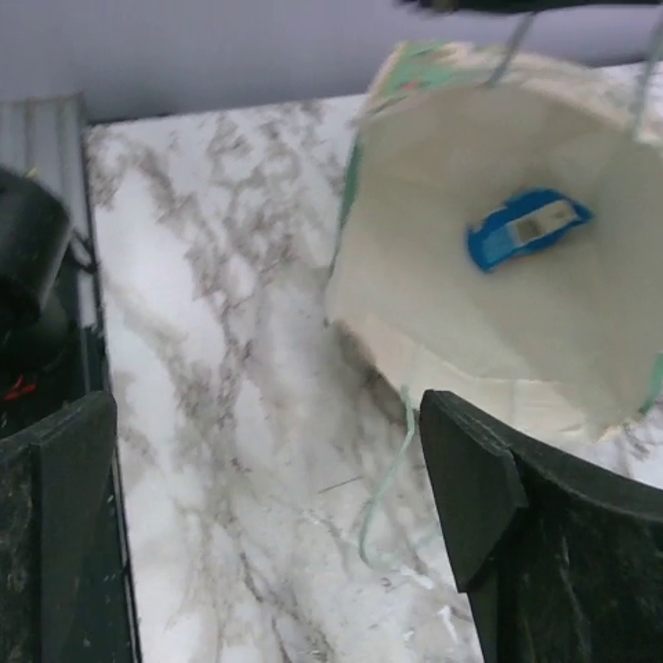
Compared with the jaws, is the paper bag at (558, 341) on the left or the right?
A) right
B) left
A) right

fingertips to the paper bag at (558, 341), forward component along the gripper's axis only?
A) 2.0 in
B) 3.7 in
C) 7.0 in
C) 7.0 in

